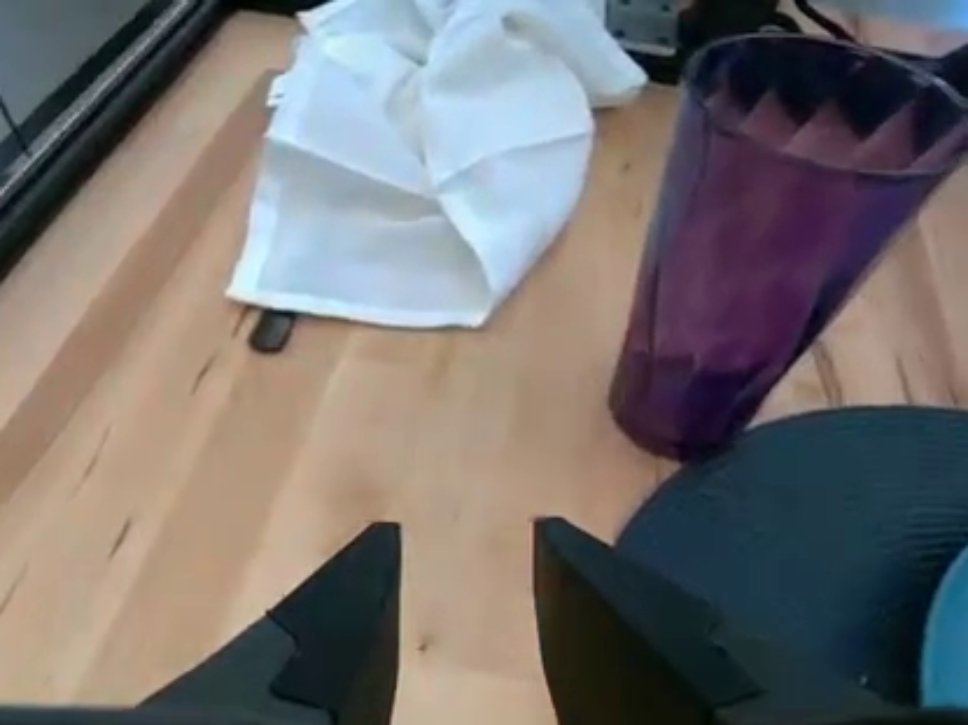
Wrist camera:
Toward the cup: does the napkin at column 435, row 96 go closer to the camera or farther from the camera? -> closer
Is the cup too wide to fit in a gripper that opens to 5 cm? Write 1 for yes and 0 for no. -> 1
If the robot picked up the napkin at column 435, row 96, which horizontal direction would it need to carry it to reach the cup? -> right
